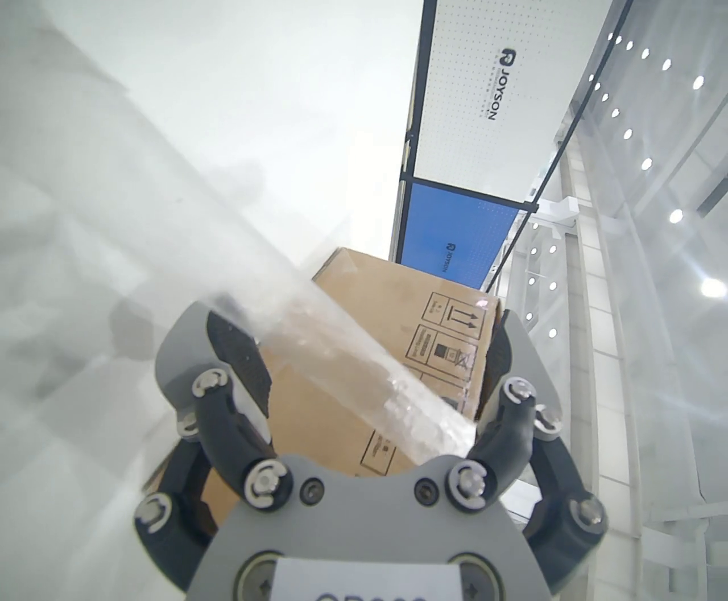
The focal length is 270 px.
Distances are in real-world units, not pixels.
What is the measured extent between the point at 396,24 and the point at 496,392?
13.00 inches

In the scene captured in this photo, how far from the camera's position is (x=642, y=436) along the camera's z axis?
3937 mm

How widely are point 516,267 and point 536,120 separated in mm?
5962

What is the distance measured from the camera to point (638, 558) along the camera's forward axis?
310.6 cm

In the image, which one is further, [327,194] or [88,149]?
[327,194]

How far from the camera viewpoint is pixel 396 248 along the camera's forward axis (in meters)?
2.846

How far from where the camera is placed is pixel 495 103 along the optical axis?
5.585 feet

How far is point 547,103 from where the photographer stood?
5.178 ft

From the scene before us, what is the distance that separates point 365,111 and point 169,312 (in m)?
0.241

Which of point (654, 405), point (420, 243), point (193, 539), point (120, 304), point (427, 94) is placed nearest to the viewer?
point (193, 539)

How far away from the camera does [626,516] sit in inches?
141.73

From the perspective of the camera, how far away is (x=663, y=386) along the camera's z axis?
3877 millimetres

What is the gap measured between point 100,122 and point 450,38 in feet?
7.352

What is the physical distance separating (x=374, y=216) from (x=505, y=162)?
6.585ft

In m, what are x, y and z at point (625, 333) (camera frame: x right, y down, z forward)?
(4.848, 0.621, 4.876)

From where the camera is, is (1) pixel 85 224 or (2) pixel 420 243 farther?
(2) pixel 420 243

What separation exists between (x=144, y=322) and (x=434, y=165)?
2.364m

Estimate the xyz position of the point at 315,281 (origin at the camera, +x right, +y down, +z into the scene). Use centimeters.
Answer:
(-5.2, -1.9, 26.6)

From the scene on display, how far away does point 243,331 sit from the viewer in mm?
109

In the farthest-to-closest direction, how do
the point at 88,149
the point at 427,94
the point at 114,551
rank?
1. the point at 427,94
2. the point at 114,551
3. the point at 88,149

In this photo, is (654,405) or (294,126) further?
(654,405)

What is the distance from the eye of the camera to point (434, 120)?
1.921 metres

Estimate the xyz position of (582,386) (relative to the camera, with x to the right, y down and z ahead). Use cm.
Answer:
(411.5, 164.8, 507.7)
